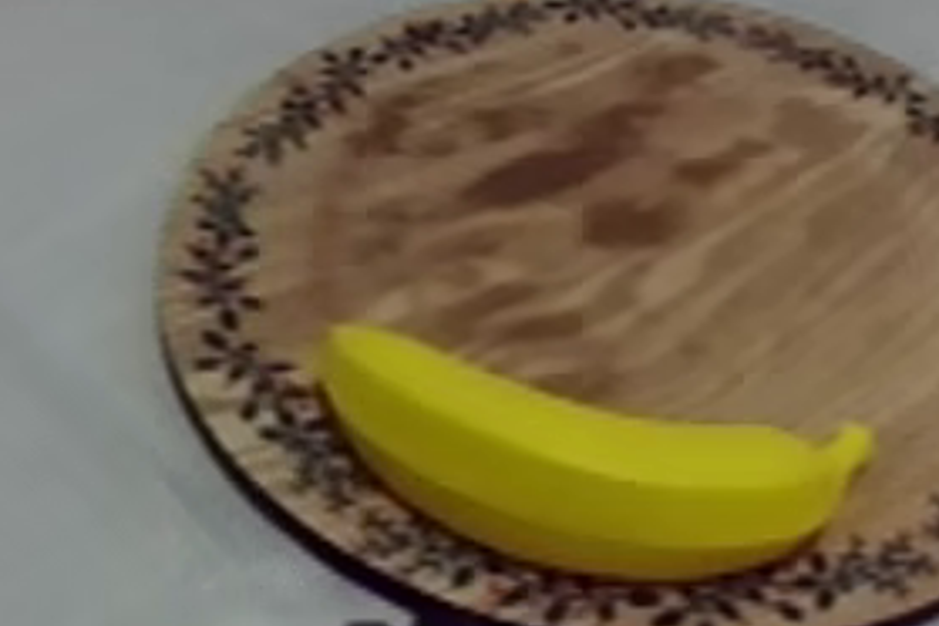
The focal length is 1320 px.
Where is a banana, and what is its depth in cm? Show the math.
Location: (604, 493)
Edges: (342, 422), (827, 521)
Apparent size = √((827 − 342)² + (521 − 422)²) = 495 px
Real size ≈ 12.1 cm
Depth = focal length × real size / apparent size = 1320 × 12.1 / 495 = 32.3 cm
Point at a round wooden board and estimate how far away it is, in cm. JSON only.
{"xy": [620, 186], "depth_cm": 43.2}
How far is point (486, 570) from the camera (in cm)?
31.1
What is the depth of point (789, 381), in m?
0.368
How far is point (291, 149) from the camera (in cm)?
43.1
